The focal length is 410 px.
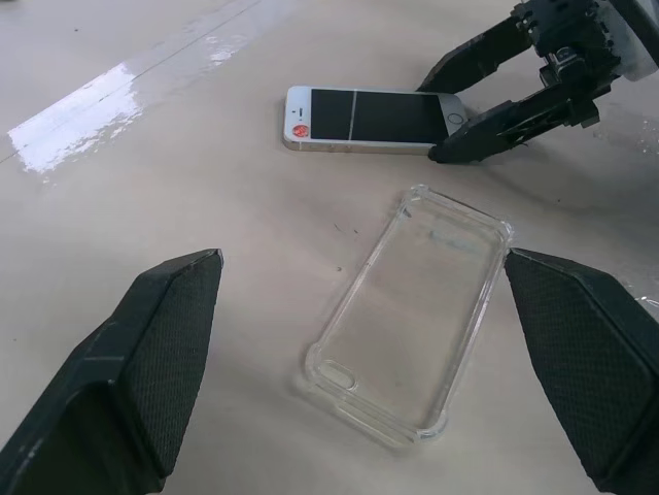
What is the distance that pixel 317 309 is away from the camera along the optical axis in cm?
18.0

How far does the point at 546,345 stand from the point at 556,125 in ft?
0.558

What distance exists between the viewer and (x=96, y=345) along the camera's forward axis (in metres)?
0.061

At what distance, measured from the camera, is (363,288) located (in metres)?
0.189

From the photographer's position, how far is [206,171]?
0.227 meters

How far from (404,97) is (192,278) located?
0.227 m

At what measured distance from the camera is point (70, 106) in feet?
0.831

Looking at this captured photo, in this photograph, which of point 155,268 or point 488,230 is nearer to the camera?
point 155,268

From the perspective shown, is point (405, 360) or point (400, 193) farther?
point (400, 193)

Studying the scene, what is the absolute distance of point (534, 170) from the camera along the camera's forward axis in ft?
0.783

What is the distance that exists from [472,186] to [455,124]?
0.048m

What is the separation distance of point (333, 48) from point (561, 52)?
0.166m

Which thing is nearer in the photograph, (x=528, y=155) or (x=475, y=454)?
(x=475, y=454)

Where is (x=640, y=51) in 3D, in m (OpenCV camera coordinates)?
(0.141, -0.089, 0.182)

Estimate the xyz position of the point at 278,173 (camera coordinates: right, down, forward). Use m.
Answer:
(-0.028, -0.042, 0.229)

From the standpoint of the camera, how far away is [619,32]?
18.2 centimetres

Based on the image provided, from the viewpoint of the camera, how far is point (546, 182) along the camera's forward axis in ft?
0.766

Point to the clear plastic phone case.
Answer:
[412,329]
